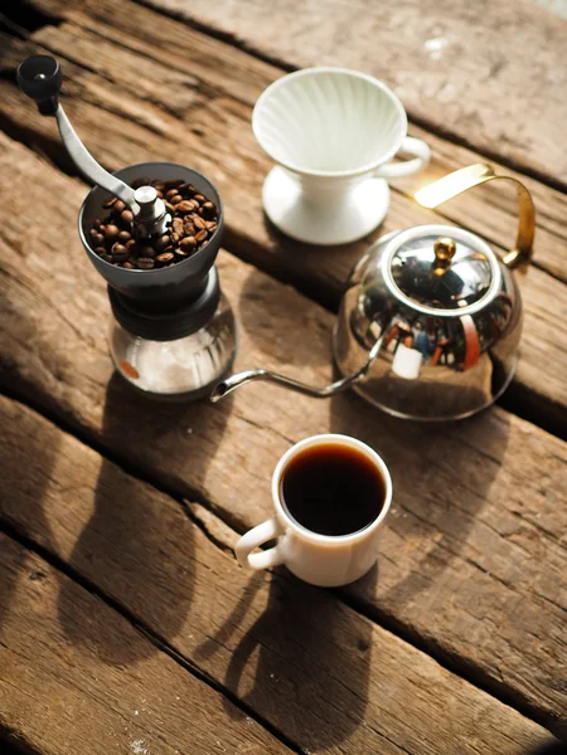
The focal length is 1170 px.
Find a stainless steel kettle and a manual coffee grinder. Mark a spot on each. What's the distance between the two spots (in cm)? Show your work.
Stainless steel kettle: at (427, 317), depth: about 69.3 cm
Manual coffee grinder: at (149, 285), depth: about 64.9 cm
Difference in the image plane: about 16.1 cm
Depth difference = 69.3 - 64.9 = 4.4 cm
Total distance = sqrt(difference in the image plane^2 + depth difference^2) = sqrt(16.1^2 + 4.4^2) = 16.7 cm
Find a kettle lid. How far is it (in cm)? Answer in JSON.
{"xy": [441, 269], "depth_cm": 69.0}
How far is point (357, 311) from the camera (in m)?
0.733
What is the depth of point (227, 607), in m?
0.686
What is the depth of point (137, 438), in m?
0.744
